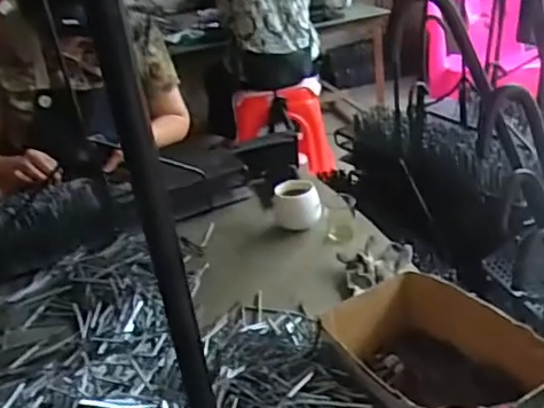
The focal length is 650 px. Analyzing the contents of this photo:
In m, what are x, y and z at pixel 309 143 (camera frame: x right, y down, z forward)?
(0.145, -0.230, 2.488)

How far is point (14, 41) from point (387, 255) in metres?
0.839

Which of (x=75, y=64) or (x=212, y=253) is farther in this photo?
(x=75, y=64)

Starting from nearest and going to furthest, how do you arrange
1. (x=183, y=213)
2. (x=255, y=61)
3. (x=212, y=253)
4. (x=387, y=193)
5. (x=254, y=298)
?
(x=254, y=298), (x=212, y=253), (x=183, y=213), (x=387, y=193), (x=255, y=61)

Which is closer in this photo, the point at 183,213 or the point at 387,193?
the point at 183,213

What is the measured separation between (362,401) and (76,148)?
2.668 feet

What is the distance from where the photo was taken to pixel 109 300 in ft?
3.628

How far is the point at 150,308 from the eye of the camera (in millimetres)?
1086

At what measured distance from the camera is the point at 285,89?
239.3cm

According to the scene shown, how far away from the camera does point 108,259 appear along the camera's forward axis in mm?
1231

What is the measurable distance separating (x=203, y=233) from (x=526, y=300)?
64.7 centimetres

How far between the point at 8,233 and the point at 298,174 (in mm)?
613

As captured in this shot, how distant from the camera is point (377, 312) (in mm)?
898

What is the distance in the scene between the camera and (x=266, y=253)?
3.905ft

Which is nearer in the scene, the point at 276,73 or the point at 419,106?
the point at 419,106

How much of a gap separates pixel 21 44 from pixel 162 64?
323 millimetres

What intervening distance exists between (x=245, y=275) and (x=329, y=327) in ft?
1.026

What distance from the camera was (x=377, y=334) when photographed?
927 millimetres

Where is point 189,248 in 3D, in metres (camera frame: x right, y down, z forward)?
(-0.158, 0.085, 1.257)

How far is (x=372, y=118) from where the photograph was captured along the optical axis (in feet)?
5.059

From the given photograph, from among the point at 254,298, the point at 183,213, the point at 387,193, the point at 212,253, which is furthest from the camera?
the point at 387,193

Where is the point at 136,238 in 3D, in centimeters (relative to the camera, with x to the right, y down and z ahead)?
(-26.4, 6.8, 128.7)

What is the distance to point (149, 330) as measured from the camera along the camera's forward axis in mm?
1041
